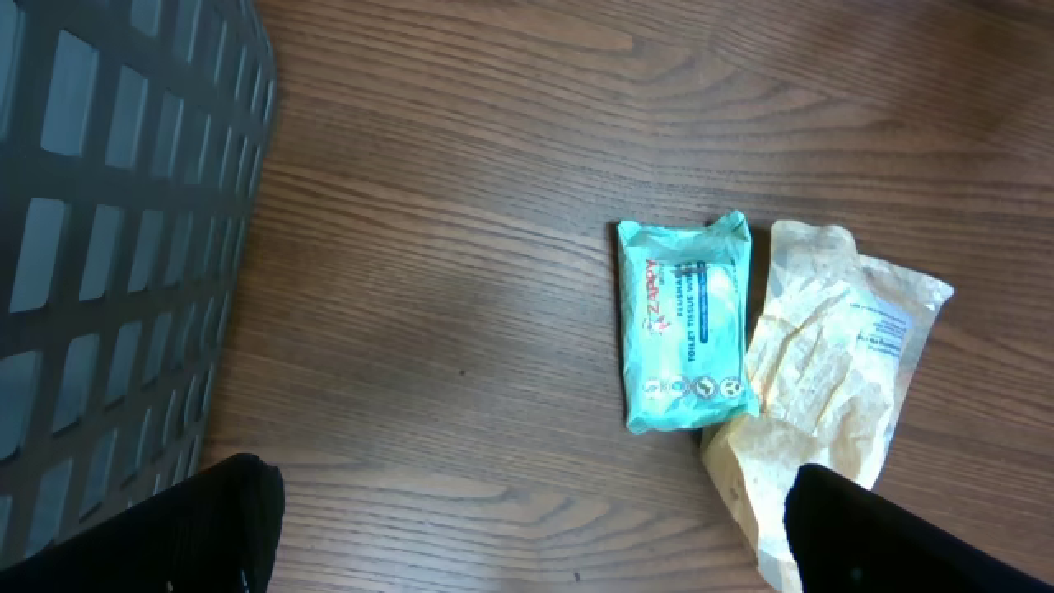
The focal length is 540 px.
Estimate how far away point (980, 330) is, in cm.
36.1
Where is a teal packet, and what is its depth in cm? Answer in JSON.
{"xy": [682, 264], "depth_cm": 30.9}
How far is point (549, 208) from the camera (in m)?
0.321
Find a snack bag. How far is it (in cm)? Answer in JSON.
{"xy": [850, 312], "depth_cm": 29.9}
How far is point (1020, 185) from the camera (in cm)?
35.5
